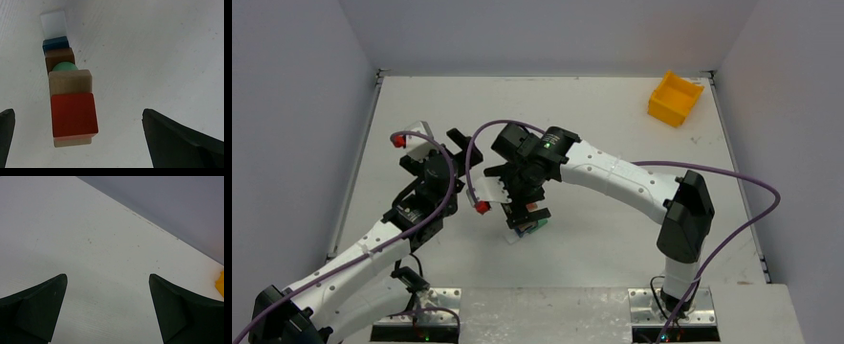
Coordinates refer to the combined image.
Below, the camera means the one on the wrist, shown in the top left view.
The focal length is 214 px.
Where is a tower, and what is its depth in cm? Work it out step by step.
Pixel: (68, 87)
Opposite edges: (48, 80), (91, 75)
Size in the image = √((91 - 48)² + (80 - 75)²) = 43 px
Real size ≈ 3.0 cm
Depth = focal length · real size / size in the image = 214 · 3.0 / 43 = 14.9 cm
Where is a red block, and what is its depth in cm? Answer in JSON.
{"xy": [73, 114], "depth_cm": 14.8}
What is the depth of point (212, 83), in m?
0.34
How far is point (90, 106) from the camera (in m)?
0.15
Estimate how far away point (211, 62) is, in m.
0.33
